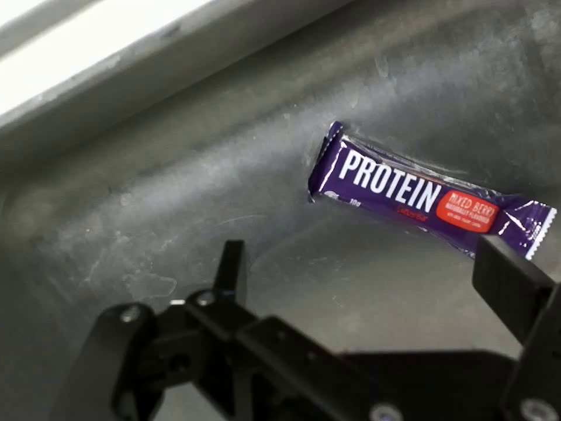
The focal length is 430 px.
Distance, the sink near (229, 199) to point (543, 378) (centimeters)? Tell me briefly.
Approximately 21.6 centimeters.
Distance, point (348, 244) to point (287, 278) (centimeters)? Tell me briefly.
Approximately 4.7 centimeters.
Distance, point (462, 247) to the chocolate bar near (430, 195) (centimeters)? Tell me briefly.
Approximately 4.0 centimeters.
